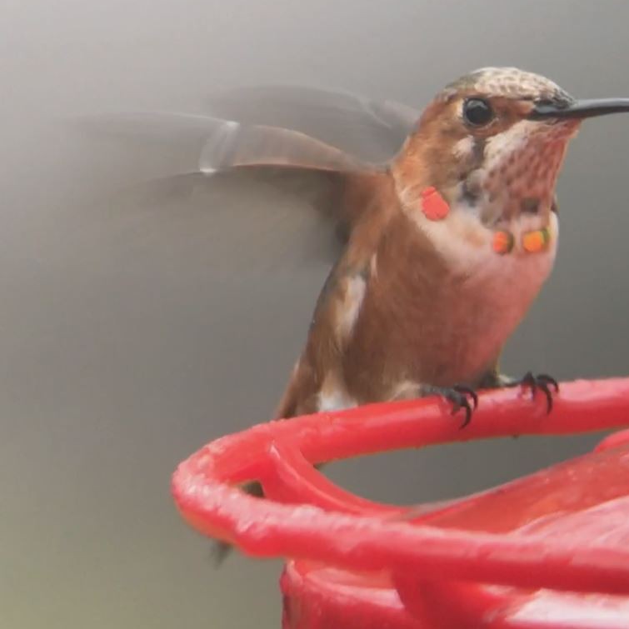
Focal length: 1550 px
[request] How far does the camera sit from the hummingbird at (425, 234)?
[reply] 0.164 m.
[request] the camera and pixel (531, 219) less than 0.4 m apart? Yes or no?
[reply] Yes.
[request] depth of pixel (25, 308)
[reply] 0.190 m.
